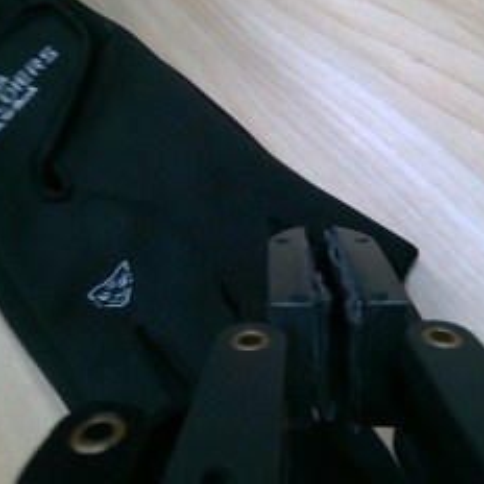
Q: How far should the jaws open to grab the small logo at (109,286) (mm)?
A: 16
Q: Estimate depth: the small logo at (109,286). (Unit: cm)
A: 17
